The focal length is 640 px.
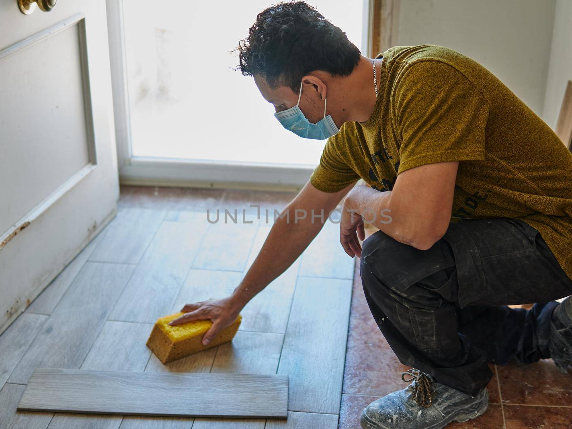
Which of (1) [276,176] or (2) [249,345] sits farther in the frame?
(1) [276,176]

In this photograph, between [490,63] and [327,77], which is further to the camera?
[490,63]

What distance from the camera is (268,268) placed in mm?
1823

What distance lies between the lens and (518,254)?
4.72 ft

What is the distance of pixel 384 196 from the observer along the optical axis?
55.1 inches

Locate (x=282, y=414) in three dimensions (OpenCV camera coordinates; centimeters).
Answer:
(-1, 51, 164)

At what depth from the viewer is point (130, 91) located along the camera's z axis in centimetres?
295

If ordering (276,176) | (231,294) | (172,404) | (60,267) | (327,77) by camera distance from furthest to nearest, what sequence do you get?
(276,176) > (60,267) > (231,294) > (172,404) > (327,77)

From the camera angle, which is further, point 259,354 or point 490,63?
point 490,63

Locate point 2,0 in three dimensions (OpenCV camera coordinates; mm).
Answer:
(-815, -615, 1865)

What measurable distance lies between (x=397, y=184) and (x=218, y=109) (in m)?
1.75

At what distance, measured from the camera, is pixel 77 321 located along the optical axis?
206 cm

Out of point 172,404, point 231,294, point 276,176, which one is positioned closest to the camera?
point 172,404

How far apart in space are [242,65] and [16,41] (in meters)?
0.89

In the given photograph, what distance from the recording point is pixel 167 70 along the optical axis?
2.89 meters

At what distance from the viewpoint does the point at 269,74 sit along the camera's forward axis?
1.40 metres

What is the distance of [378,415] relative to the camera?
5.20 feet

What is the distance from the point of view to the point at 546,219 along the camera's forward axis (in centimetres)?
144

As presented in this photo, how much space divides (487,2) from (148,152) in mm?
1637

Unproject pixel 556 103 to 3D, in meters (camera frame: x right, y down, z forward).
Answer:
(0.93, -0.38, 2.21)

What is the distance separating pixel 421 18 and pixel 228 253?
3.68ft

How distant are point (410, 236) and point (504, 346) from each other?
63 cm

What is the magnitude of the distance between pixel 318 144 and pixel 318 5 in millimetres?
601
